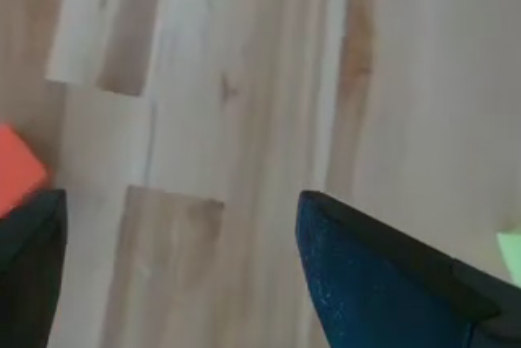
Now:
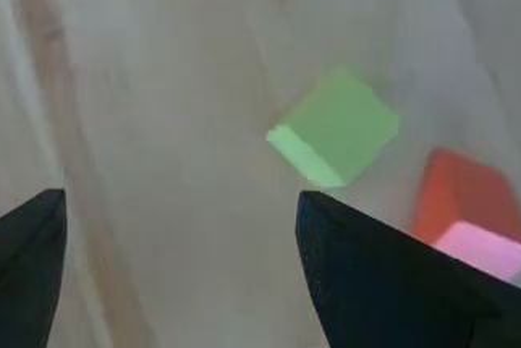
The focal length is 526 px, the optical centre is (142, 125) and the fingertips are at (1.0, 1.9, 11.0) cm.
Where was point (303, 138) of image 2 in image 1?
out of view
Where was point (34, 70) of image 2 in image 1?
[336, 91]
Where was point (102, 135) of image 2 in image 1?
[368, 169]
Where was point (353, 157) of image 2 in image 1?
out of view
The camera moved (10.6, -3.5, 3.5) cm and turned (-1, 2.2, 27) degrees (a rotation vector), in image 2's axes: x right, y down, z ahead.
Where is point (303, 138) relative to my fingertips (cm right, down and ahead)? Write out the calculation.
Same point in image 1: out of view, so can't triangulate
Depth by eye ≈ 17.9 cm
Right of the camera = (x - centre x) × depth / focal length = (303 - 142) × 17.9 / 526 = 5.5 cm
Down from the camera = (y - centre y) × depth / focal length = (138 - 125) × 17.9 / 526 = 0.4 cm
From the fingertips = (right, down, depth) - fingertips = (5.5, 0.4, 17.9) - (1.0, 1.9, 11.0) = (4.5, -1.5, 6.9) cm
Between the fingers? no
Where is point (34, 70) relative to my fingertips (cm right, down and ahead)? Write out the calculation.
Same point in image 1: (336, 91)
Lens distortion: small
Corrected for the turn = (336, 91) rotated by (1, -2.2, -27) degrees = (276, 4)
Disparity in x = 276 - 34 = 242 px
Pixels from centre = 276 - 142 = 134 px
Depth = (focal length × move right - pixels from centre × move ahead) / disparity = (526 × 10.6 - 134 × 3.5) / 242 = (5575.6 - 469) / 242 = 5106.6 / 242 = 21.1 cm
Right of the camera = (x - centre x) × depth / focal length = (34 - 142) × 21.1 / 526 = -4.3 cm
Down from the camera = (y - centre y) × depth / focal length = (70 - 125) × 21.1 / 526 = -2.2 cm
From the fingertips = (right, down, depth) - fingertips = (-4.3, -2.2, 21.1) - (1.0, 1.9, 11.0) = (-5.3, -4.1, 10.1) cm
Between the fingers? no
